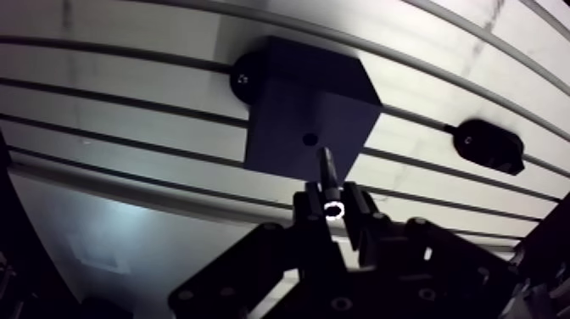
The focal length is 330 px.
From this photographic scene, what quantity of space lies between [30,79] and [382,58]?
1.068 ft

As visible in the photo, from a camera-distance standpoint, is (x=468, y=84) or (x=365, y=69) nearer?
(x=365, y=69)

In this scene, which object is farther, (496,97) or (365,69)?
(496,97)

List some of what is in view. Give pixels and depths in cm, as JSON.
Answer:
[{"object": "dark block", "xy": [297, 103], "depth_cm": 19.2}]

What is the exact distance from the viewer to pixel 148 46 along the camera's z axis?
0.23m

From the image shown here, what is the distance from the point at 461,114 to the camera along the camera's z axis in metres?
0.27

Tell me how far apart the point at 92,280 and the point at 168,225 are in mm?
288

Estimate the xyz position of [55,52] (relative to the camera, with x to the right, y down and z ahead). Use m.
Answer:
(-0.195, -0.099, 0.232)

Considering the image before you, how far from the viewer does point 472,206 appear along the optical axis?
1.211 ft

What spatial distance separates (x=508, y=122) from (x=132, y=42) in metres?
0.37

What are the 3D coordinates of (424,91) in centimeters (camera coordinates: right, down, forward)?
(13.3, -6.3, 25.9)

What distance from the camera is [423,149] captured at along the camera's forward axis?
304 millimetres

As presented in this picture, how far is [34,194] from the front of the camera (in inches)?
13.60

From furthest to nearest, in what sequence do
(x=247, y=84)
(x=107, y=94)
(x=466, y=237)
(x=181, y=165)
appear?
(x=466, y=237) → (x=181, y=165) → (x=107, y=94) → (x=247, y=84)

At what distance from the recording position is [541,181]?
1.100 ft

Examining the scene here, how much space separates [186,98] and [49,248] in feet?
1.30

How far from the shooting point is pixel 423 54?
235 millimetres

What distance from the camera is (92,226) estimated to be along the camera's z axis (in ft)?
1.27
